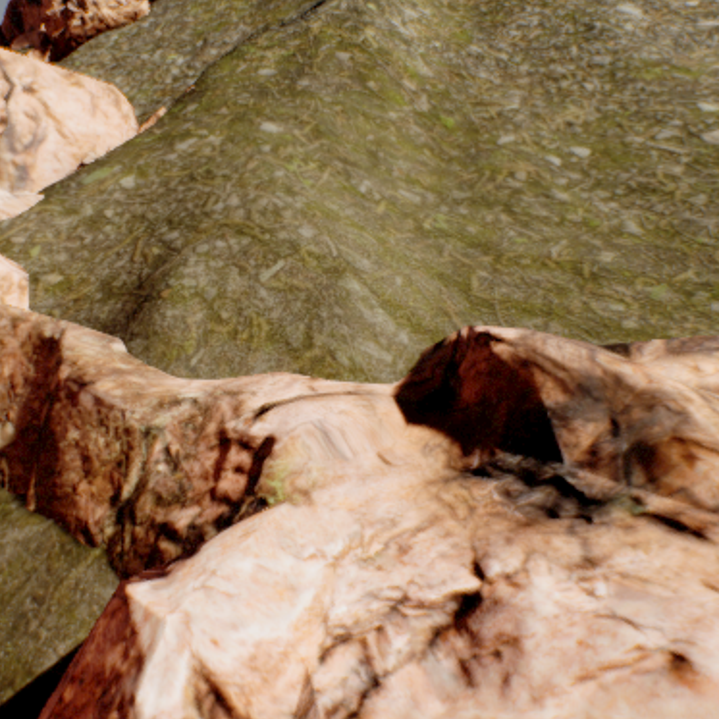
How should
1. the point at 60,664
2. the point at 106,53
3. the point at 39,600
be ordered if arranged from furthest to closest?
the point at 106,53 → the point at 39,600 → the point at 60,664

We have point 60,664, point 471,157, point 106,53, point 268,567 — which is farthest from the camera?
point 106,53

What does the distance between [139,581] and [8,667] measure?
14.8 ft

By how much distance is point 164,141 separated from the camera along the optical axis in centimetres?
2756

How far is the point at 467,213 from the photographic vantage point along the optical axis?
83.5ft

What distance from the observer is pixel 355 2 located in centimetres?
3853

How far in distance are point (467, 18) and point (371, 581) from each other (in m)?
43.3

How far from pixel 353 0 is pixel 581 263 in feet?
88.5

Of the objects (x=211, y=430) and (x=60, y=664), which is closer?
(x=60, y=664)

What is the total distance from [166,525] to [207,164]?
16891 millimetres

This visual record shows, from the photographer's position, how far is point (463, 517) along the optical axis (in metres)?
12.1

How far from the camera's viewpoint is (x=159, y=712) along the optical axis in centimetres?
792

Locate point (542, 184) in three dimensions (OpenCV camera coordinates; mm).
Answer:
(7885, -7796, 27416)

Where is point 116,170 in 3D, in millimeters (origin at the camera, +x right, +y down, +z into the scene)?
(-10887, -8460, 25834)

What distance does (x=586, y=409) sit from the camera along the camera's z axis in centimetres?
1356

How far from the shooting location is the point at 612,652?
859cm

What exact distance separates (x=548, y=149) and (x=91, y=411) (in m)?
24.4

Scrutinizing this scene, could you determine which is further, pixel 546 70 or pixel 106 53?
pixel 106 53

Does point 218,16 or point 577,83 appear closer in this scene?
point 577,83

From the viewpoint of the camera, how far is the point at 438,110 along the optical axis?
1266 inches

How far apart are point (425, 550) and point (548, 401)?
4397mm

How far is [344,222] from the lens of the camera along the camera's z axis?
22.0 m

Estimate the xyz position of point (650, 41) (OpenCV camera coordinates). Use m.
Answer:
(17.31, -19.26, 37.47)
